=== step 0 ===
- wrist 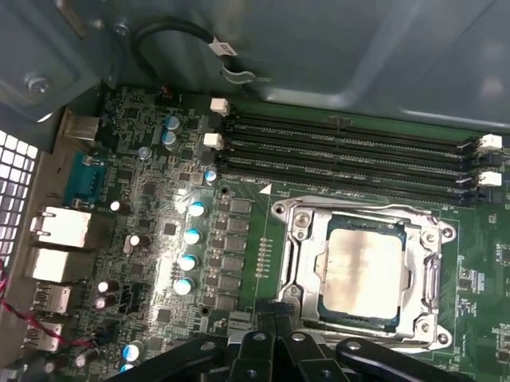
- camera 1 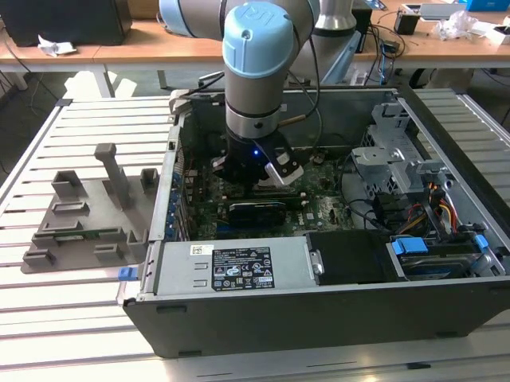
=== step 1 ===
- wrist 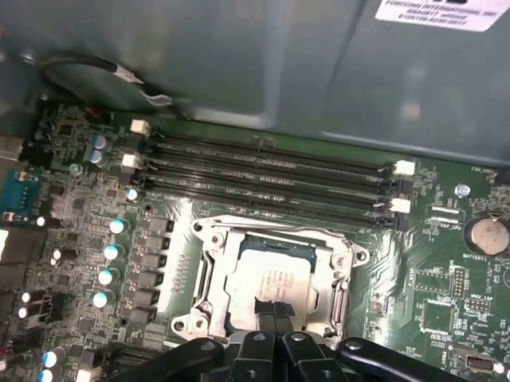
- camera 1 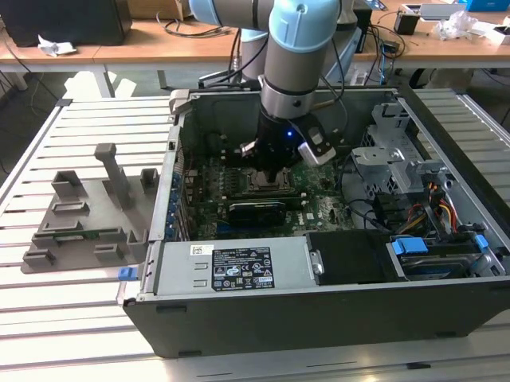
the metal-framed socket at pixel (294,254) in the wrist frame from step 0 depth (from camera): 170 mm
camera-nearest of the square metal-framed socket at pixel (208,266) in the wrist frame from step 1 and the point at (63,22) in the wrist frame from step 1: The point at (63,22) in the wrist frame from step 1
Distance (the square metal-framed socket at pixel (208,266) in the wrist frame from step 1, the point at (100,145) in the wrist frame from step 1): 97 mm
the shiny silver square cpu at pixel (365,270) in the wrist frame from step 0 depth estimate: 166 mm
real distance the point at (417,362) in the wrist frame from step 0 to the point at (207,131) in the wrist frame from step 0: 148 mm
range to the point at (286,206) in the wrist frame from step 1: 183 mm
